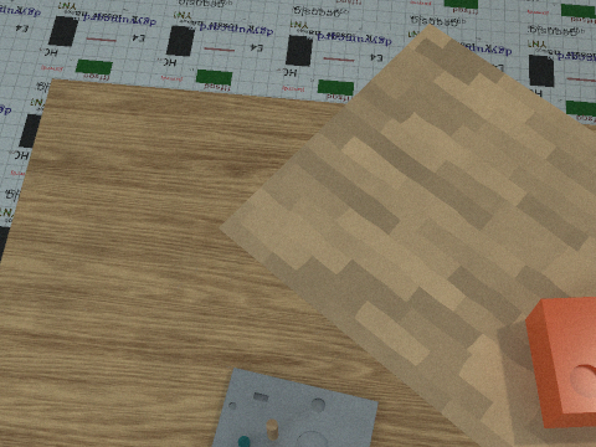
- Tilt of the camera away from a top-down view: 26 degrees
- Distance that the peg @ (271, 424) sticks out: 42 mm
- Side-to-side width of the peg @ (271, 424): 10 mm
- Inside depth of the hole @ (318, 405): 5 mm
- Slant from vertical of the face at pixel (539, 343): 0 degrees
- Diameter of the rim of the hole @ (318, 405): 13 mm
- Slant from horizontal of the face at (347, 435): 0 degrees
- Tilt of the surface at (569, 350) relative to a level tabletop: 0 degrees
